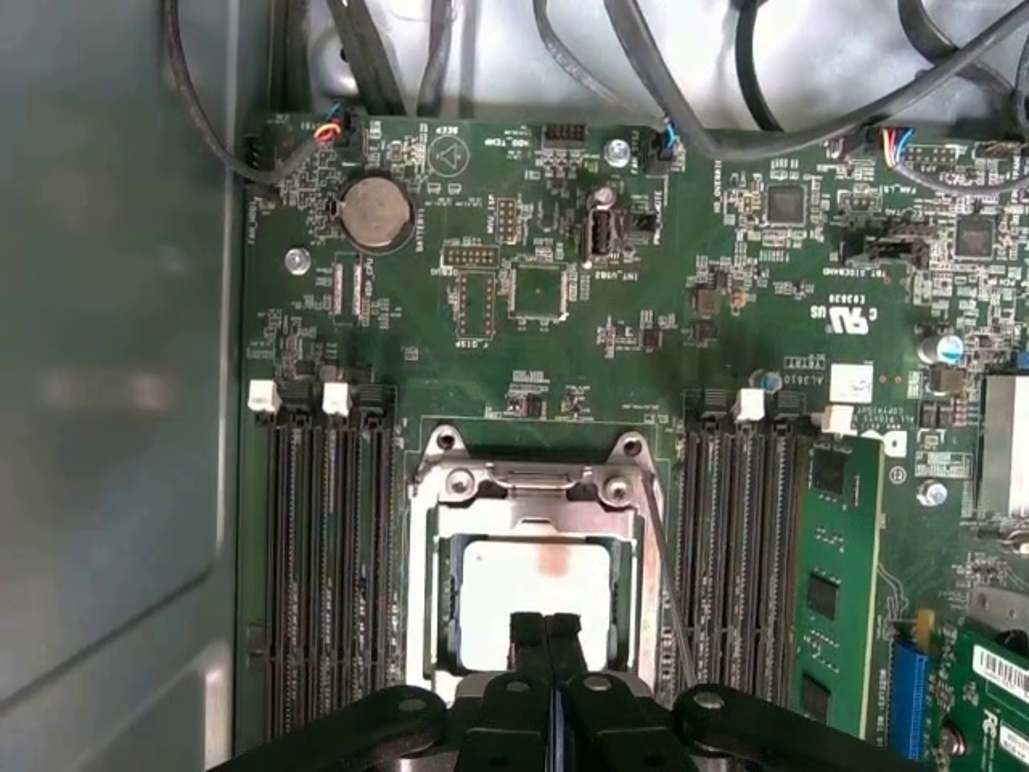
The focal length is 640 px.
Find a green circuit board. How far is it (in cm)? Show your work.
Location: (508, 328)
Edge pixels: (241, 433), (978, 433)
Apparent span = 978 - 241 = 737 px
Physical span ~ 22.4 cm
Depth = focal length * physical span / apparent span = 640 * 22.4 / 737 = 19.5 cm
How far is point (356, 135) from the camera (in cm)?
19.0
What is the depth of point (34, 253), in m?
0.11
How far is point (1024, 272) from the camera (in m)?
0.19
